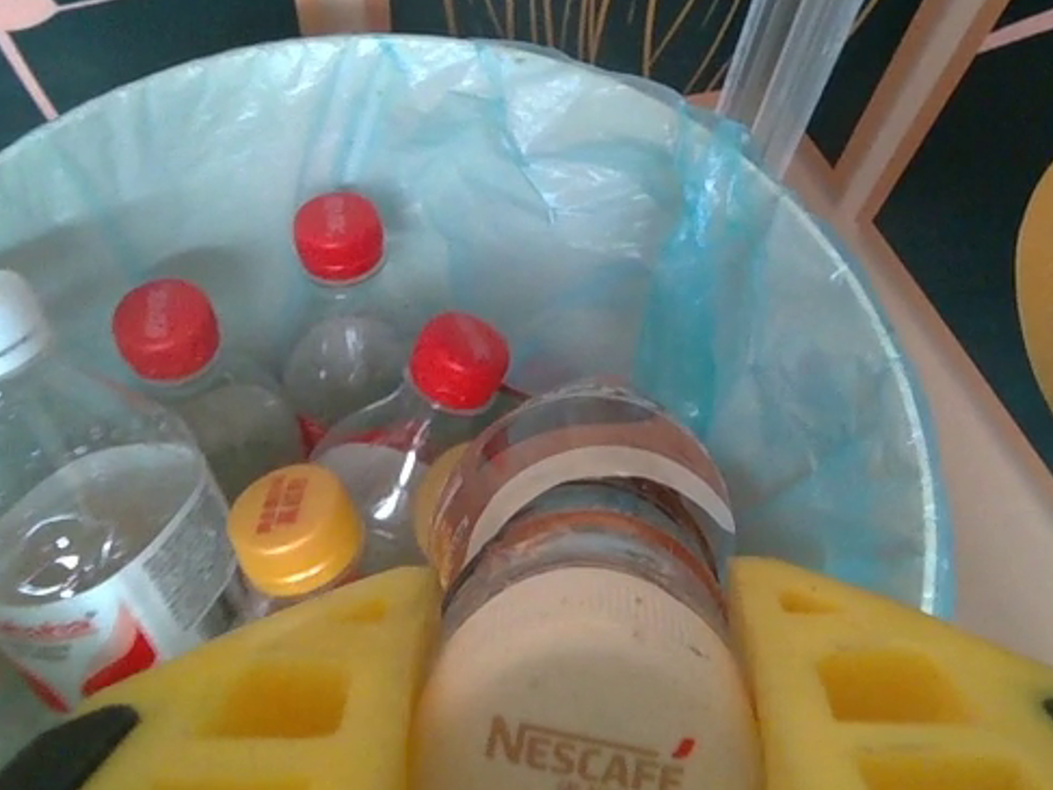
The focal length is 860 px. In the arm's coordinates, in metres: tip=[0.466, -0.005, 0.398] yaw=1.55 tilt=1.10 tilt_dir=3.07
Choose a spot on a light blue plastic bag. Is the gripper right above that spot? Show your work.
Light blue plastic bag: pixel (567, 206)
Going straight down, the gripper lands at: (578, 612)
Gap right in the image ≈ 0.012 m
Gap up in the image ≈ 0.170 m
Image right, in the arm's axes = (cos(yaw), sin(yaw)) = (cos(1.55), sin(1.55)) = (0.021, 1.000)
Image up, in the arm's axes = (-sin(yaw), cos(yaw)) = (-1.000, 0.021)
Move = gap right × image right + gap up × image up = 0.012 × (0.021, 1.000) + 0.170 × (-1.000, 0.021) = (-0.170, 0.016) m
Goal = tip + move = (0.466, -0.005) + (-0.170, 0.016) = (0.296, 0.011) m
Distance to move = √((-0.170)² + 0.016²) = 0.171 m
Lined up (within 0.02 m)? 0.171 ≥ 0.02, so no
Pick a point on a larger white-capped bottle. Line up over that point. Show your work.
Larger white-capped bottle: pixel (72, 509)
Going straight down, the gripper lands at: (578, 612)
Gap right in the image ≈ -0.114 m
Gap up in the image ≈ 0.058 m
Image right, in the arm's axes = (cos(yaw), sin(yaw)) = (cos(1.55), sin(1.55)) = (0.021, 1.000)
Image up, in the arm's axes = (-sin(yaw), cos(yaw)) = (-1.000, 0.021)
Move = gap right × image right + gap up × image up = -0.114 × (0.021, 1.000) + 0.058 × (-1.000, 0.021) = (-0.060, -0.113) m
Goal = tip + move = (0.466, -0.005) + (-0.060, -0.113) = (0.406, -0.118) m
Distance to move = √((-0.060)² + (-0.113)²) = 0.128 m
Already lined up (within 0.02 m)? 0.128 ≥ 0.02, so no
